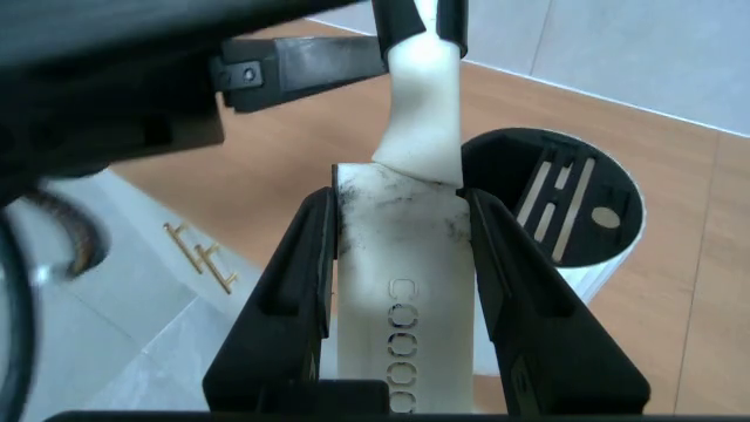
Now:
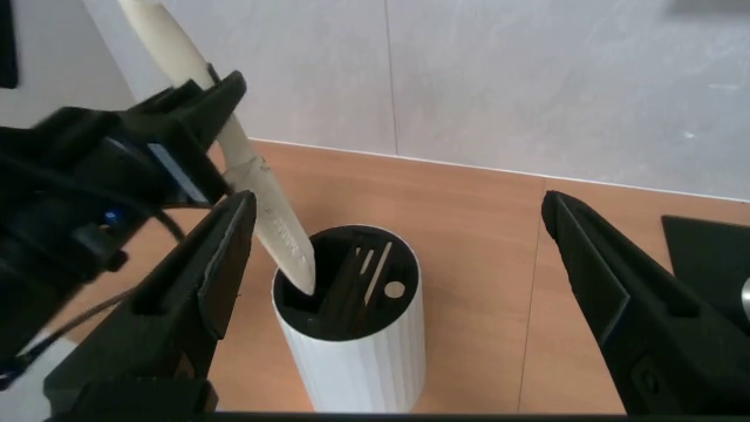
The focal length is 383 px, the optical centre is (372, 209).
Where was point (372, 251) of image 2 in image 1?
[569, 165]
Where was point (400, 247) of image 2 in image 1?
[609, 166]
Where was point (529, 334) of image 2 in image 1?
[693, 309]
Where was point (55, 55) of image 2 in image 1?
out of view
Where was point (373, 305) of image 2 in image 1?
[582, 230]
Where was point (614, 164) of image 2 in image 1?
out of view
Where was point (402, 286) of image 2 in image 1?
[615, 215]
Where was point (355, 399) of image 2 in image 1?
hidden
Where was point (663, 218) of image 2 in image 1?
out of view
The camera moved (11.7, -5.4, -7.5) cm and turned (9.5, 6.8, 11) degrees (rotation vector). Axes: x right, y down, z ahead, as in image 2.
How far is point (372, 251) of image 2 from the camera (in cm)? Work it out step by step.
Same point in image 1: (569, 165)
Lens distortion: small
With the camera's turn undone = (569, 165) rotated by (-9.5, -6.8, -11) degrees = (508, 199)
Shift in x = 508 - 372 = 136 px
Pixels from centre = 508 - 372 = 136 px
Depth = (focal length × move right - pixels from centre × move ahead) / shift = (383 × 11.7 - 136 × (-7.5)) / 136 = (4481.1 - (-1020)) / 136 = 5501.1 / 136 = 40.4 cm
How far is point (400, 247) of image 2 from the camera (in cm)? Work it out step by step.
Same point in image 1: (609, 166)
Lens distortion: small
With the camera's turn undone = (609, 166) rotated by (-9.5, -6.8, -11) degrees = (542, 193)
Shift in x = 542 - 400 = 142 px
Pixels from centre = 542 - 372 = 170 px
Depth = (focal length × move right - pixels from centre × move ahead) / shift = (383 × 11.7 - 170 × (-7.5)) / 142 = (4481.1 - (-1275)) / 142 = 5756.1 / 142 = 40.5 cm
